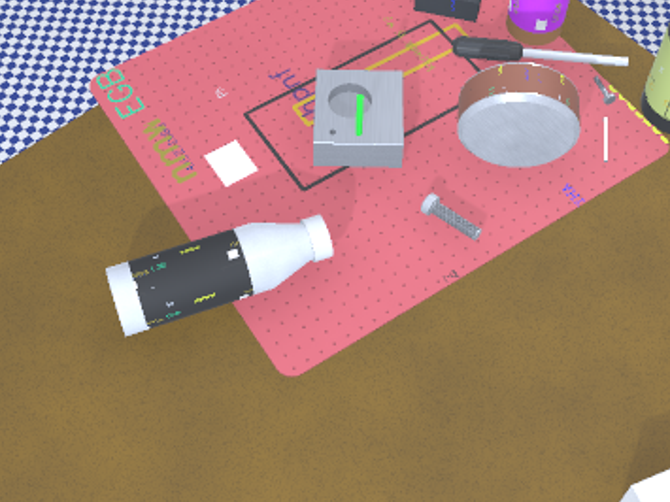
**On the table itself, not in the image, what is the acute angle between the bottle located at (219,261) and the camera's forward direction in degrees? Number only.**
69

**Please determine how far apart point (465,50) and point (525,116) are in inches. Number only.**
5

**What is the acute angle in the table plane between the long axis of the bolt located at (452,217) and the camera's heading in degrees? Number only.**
52

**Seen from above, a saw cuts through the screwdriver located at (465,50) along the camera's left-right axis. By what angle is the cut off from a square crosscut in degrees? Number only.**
83

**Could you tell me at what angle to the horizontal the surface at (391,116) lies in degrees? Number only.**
0

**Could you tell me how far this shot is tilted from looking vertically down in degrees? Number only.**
30

